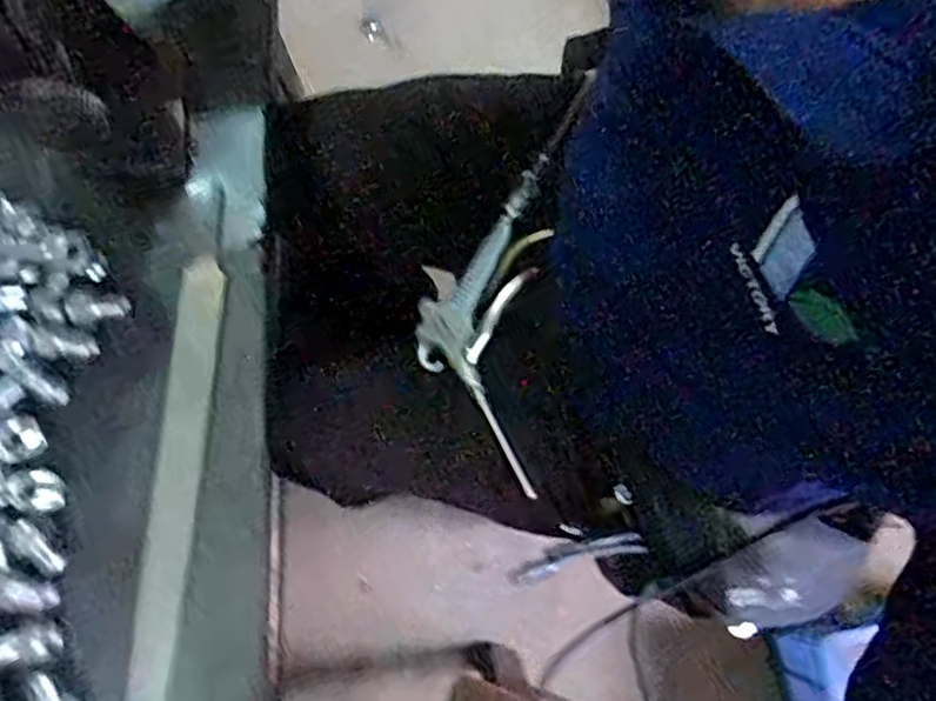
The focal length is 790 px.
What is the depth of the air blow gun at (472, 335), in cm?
59.6
